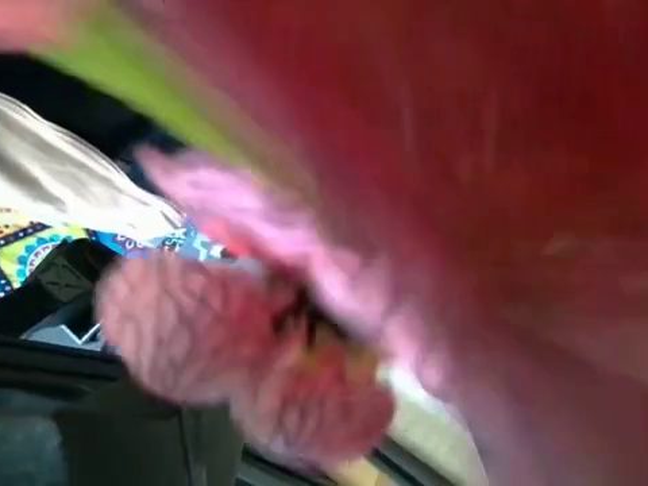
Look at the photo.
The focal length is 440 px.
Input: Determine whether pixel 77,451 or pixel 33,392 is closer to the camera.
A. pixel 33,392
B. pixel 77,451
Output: B.
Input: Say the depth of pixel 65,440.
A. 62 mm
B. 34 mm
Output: B.
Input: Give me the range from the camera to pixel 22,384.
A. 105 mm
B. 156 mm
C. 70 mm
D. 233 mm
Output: B.
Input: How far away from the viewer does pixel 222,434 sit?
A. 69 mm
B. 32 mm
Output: A.
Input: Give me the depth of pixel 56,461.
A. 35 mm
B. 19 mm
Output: A.
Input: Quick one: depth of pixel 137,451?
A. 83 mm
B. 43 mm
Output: B.
